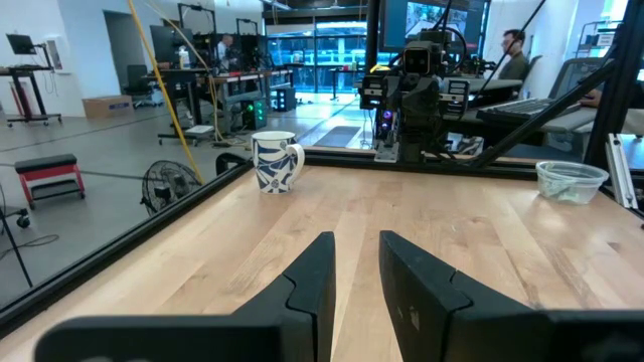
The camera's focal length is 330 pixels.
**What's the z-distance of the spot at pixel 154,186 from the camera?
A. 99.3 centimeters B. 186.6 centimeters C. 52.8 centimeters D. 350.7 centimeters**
B

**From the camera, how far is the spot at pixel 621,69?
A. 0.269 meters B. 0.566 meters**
B

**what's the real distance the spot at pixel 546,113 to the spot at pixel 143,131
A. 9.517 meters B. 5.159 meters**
B

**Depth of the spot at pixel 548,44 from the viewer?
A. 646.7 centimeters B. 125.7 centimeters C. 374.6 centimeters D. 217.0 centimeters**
C

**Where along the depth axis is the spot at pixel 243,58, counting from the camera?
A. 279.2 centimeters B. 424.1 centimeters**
B

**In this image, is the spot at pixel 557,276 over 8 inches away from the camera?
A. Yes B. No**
A

